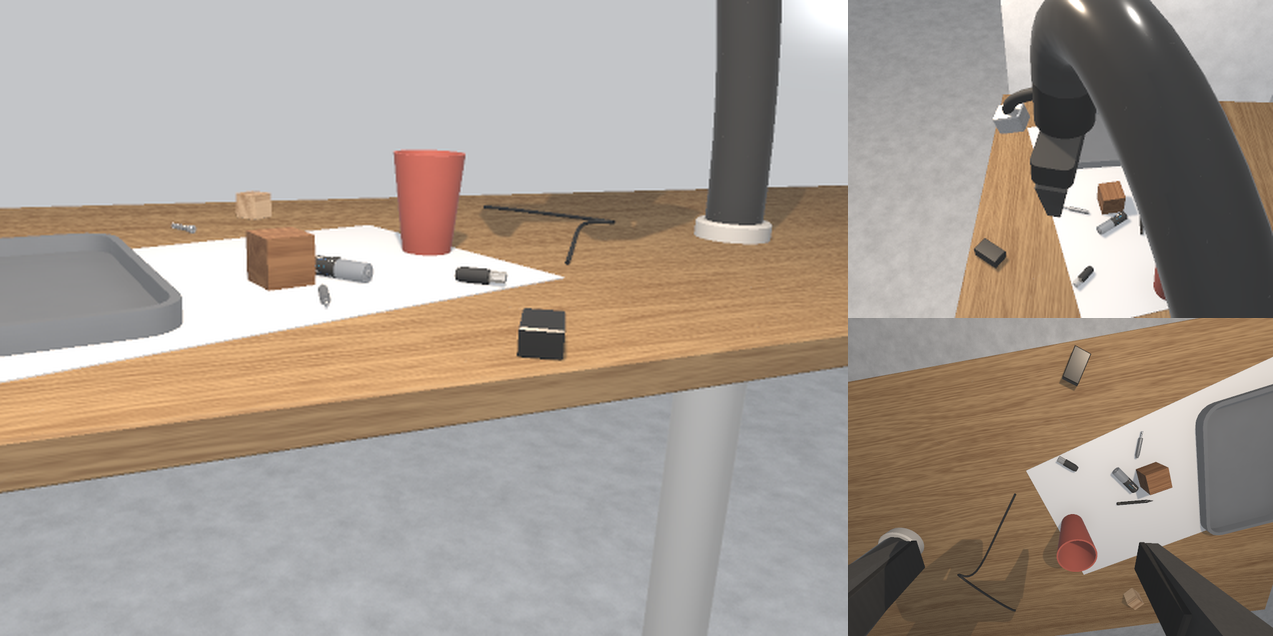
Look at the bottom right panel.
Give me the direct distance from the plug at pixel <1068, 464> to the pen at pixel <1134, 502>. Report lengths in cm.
17.7 centimeters.
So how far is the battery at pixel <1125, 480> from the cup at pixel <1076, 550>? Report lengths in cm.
18.2 centimeters.
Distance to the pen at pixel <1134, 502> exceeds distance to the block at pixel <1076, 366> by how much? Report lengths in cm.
10.1 centimeters.
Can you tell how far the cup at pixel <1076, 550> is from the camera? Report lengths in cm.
37.4 centimeters.
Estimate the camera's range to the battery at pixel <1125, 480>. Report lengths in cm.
36.5 centimeters.
